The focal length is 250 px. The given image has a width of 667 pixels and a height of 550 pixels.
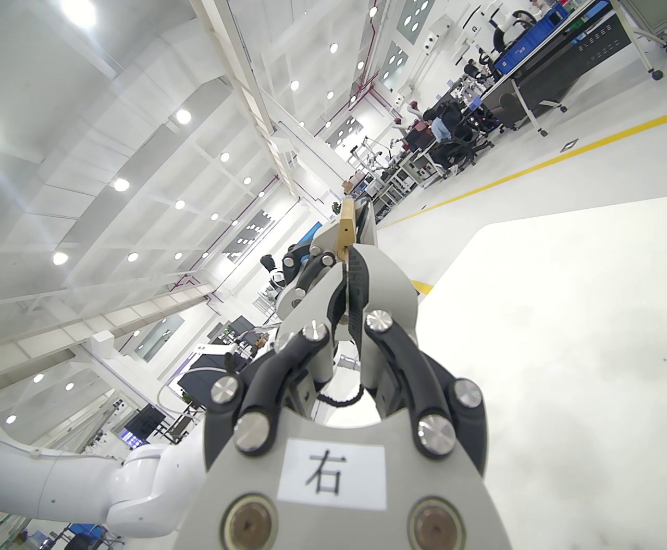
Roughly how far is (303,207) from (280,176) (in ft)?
3.605

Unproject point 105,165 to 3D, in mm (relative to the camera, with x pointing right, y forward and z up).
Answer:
(-3189, 3221, 1295)

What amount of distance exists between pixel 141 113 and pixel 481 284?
4.388 metres

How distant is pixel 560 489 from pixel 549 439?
42 millimetres

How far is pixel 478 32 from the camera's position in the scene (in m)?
3.301

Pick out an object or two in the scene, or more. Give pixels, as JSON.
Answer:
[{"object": "brass lock", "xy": [346, 229]}, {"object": "thin key", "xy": [347, 295]}]

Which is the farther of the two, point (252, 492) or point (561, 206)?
point (561, 206)

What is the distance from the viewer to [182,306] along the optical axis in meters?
6.565

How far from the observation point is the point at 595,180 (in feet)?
4.998

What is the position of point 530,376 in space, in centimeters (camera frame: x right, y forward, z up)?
(21.6, 26.7, -13.1)

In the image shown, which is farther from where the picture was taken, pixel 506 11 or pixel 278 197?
pixel 278 197

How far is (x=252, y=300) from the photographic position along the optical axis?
22.213 ft

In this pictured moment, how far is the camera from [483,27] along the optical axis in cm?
321.0

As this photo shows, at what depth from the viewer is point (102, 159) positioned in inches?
123.30

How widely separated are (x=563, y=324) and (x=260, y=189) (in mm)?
7416

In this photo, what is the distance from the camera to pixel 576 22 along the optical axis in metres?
1.731

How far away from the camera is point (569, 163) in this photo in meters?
1.911

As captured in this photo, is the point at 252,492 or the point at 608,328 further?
the point at 608,328
